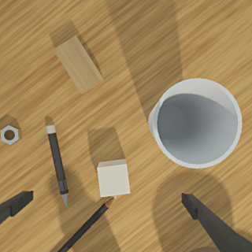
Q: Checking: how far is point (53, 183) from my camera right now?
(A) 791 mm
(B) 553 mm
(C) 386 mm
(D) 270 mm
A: (D) 270 mm
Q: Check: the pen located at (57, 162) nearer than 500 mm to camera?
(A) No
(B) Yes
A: (B) Yes
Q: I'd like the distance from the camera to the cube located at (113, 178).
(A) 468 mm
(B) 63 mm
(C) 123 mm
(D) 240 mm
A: (D) 240 mm
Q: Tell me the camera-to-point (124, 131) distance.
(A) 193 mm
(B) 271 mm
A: (B) 271 mm
